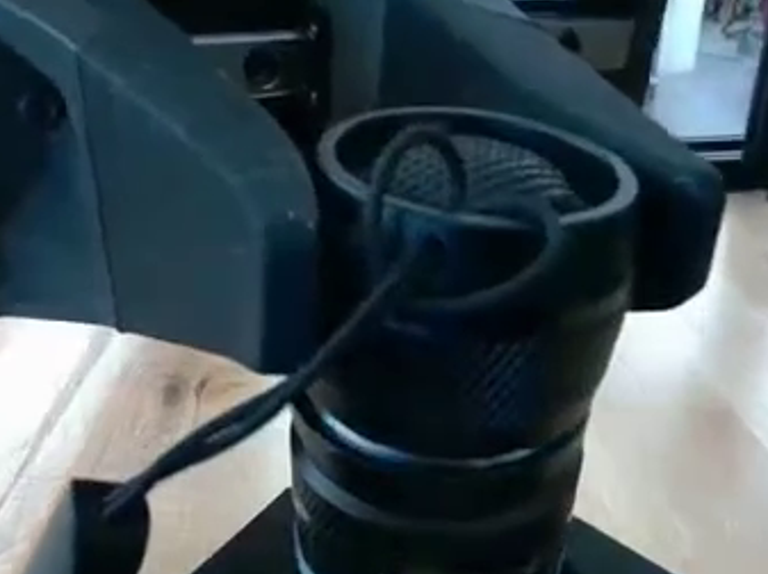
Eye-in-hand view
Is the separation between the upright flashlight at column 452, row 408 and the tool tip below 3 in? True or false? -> true
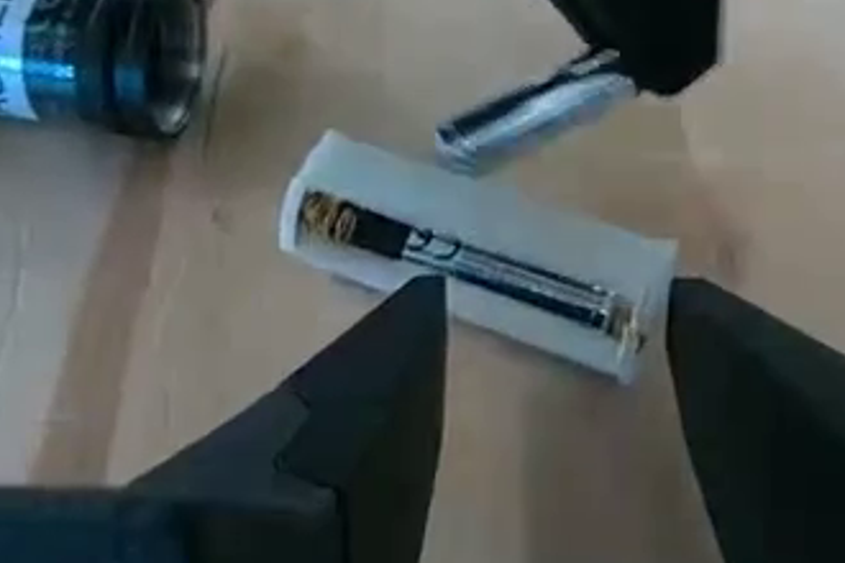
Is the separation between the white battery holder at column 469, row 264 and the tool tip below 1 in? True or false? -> true
